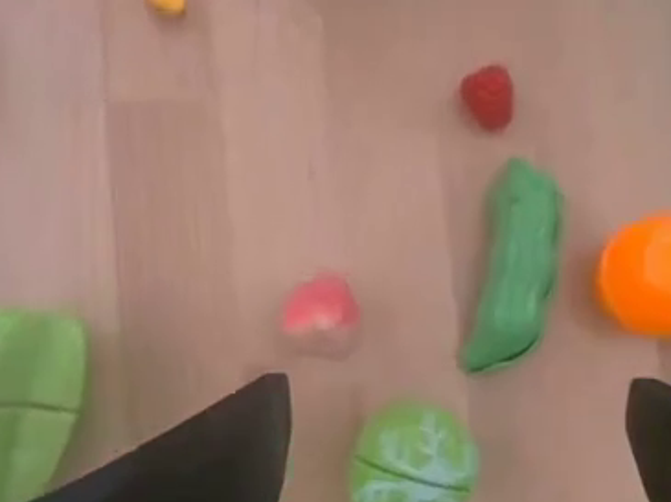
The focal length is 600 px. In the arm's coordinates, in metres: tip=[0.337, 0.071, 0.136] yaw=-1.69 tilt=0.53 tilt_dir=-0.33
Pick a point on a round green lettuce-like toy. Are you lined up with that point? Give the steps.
Round green lettuce-like toy: at (412, 467)
Going straight down, the gripper lands at: (398, 407)
Offset right in the picture ~ 0.004 m
Offset up in the picture ~ -0.021 m
Picture right, in the arm's axes = (cos(yaw), sin(yaw)) = (cos(-1.69), sin(-1.69)) = (-0.119, -0.993)
Picture up, in the arm's axes = (-sin(yaw), cos(yaw)) = (0.993, -0.119)
Move = offset right * picture right + offset up * picture up = 0.004 * (-0.119, -0.993) + (-0.021) * (0.993, -0.119) = (-0.021, -0.001) m
New position = tip + move = (0.337, 0.071) + (-0.021, -0.001) = (0.316, 0.070) m
Length of the move = sqrt((-0.021)**2 + (-0.001)**2) = 0.021 m
Lined up (within 0.02 m)? 0.021 >= 0.02, so no
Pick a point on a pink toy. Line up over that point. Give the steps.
Pink toy: at (320, 311)
Going straight down, the gripper lands at: (398, 407)
Offset right in the picture ~ -0.031 m
Offset up in the picture ~ 0.037 m
Picture right, in the arm's axes = (cos(yaw), sin(yaw)) = (cos(-1.69), sin(-1.69)) = (-0.119, -0.993)
Picture up, in the arm's axes = (-sin(yaw), cos(yaw)) = (0.993, -0.119)
Move = offset right * picture right + offset up * picture up = -0.031 * (-0.119, -0.993) + 0.037 * (0.993, -0.119) = (0.040, 0.026) m
New position = tip + move = (0.337, 0.071) + (0.040, 0.026) = (0.377, 0.097) m
Length of the move = sqrt(0.040**2 + 0.026**2) = 0.048 m
Already lined up (within 0.02 m)? 0.048 >= 0.02, so no
